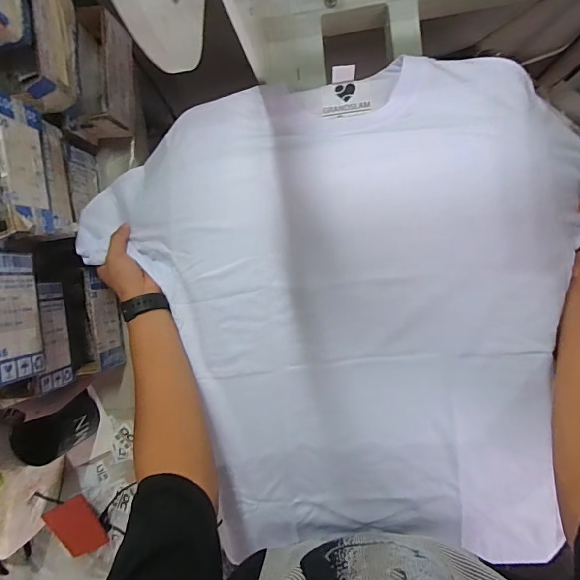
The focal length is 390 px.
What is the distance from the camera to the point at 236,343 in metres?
0.481

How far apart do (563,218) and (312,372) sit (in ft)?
1.120

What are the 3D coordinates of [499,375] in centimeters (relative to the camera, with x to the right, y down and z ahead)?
(24.0, 9.9, 44.5)

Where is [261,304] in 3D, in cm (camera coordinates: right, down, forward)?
(-3.5, 1.8, 47.3)

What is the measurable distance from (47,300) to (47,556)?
1.657ft

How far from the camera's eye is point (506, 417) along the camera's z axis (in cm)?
44.8

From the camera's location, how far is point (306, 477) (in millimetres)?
484

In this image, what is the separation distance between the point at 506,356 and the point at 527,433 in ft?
0.307

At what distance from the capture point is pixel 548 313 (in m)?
0.441

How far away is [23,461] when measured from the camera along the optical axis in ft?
1.863

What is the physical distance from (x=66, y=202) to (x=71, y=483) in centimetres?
49.9

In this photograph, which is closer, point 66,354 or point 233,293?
point 233,293

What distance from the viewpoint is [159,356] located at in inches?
17.38

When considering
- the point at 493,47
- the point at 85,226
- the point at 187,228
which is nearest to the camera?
the point at 187,228

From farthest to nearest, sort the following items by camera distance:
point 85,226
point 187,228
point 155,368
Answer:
point 85,226 → point 187,228 → point 155,368

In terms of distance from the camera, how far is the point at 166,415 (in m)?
0.414

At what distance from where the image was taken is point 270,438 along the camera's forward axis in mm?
486

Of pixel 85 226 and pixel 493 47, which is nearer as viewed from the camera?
pixel 85 226

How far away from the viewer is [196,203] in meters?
0.480

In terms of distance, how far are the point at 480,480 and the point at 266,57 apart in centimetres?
63.6

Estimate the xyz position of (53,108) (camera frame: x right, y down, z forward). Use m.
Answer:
(-0.314, -0.242, 0.515)

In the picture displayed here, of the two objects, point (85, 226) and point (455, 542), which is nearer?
point (455, 542)

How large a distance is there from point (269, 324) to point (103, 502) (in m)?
0.492
